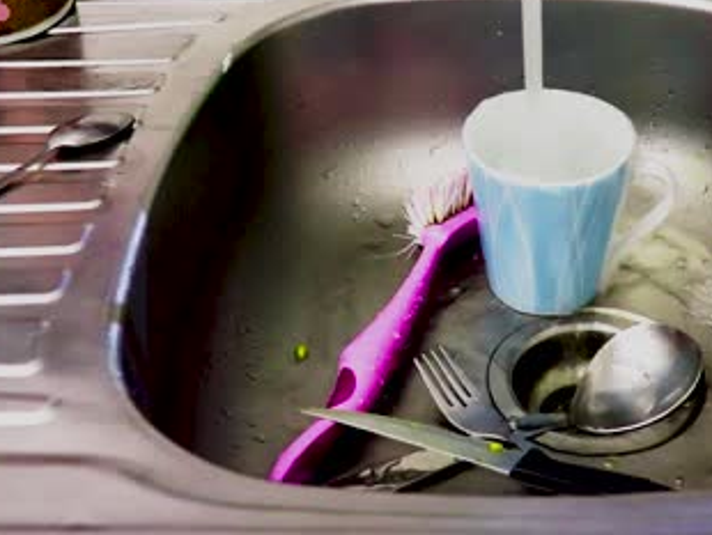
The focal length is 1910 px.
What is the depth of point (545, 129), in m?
0.991
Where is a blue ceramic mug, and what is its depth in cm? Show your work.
Pixel: (554, 196)
Endpoints: (547, 90), (561, 313)
Span in the image = sqrt((561 - 547)^2 + (313 - 90)^2) = 223 px
Actual span ≈ 11.4 cm
Depth = focal length * actual span / span in the image = 1910 * 11.4 / 223 = 97.6 cm
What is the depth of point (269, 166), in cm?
107.4
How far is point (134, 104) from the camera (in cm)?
99.6
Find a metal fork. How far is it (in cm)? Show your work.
Pixel: (462, 398)
Endpoints: (421, 357), (504, 442)
Span in the image = sqrt((504 - 421)^2 + (442 - 357)^2) = 119 px
Actual span ≈ 5.9 cm
Depth = focal length * actual span / span in the image = 1910 * 5.9 / 119 = 94.7 cm
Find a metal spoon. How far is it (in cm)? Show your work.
Pixel: (628, 382)
Endpoints: (513, 428), (697, 345)
Span in the image = sqrt((697 - 513)^2 + (428 - 345)^2) = 202 px
Actual span ≈ 10.0 cm
Depth = focal length * actual span / span in the image = 1910 * 10.0 / 202 = 94.6 cm
